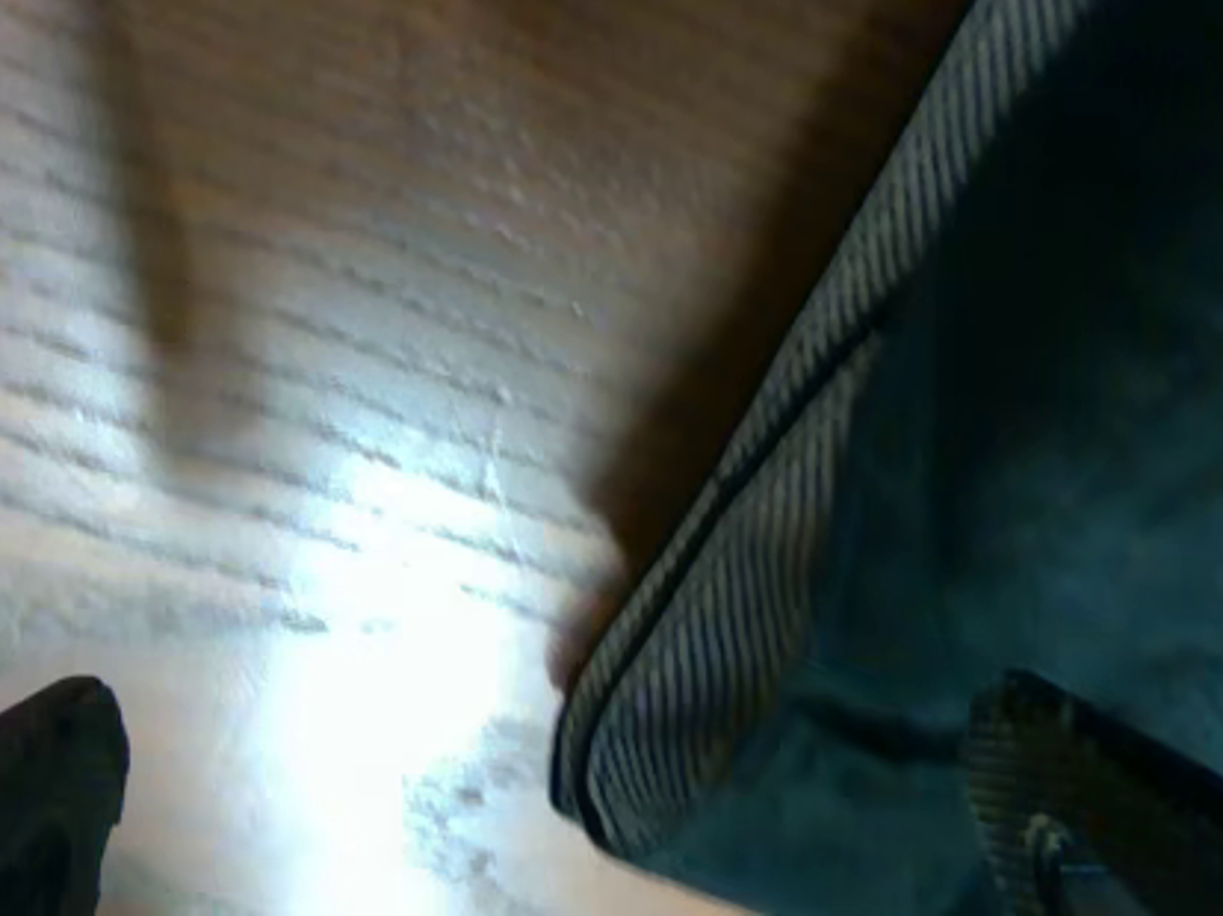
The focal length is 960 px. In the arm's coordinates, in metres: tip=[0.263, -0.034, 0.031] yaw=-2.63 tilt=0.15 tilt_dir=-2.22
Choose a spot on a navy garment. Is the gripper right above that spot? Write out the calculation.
Navy garment: at (1165, 515)
Going straight down, the gripper lands at: (502, 508)
Error right in the image ≈ 0.094 m
Error up in the image ≈ -0.001 m
Image right, in the arm's axes = (cos(yaw), sin(yaw)) = (cos(-2.63), sin(-2.63)) = (-0.872, -0.490)
Image up, in the arm's axes = (-sin(yaw), cos(yaw)) = (0.490, -0.872)
Move = error right · image right + error up · image up = 0.094 · (-0.872, -0.490) + (-0.001) · (0.490, -0.872) = (-0.082, -0.045) m
Target = tip + move = (0.263, -0.034) + (-0.082, -0.045) = (0.181, -0.079) m
Distance to move = √((-0.082)² + (-0.045)²) = 0.094 m
Lined up (within 0.02 m)? 0.094 ≥ 0.02, so no
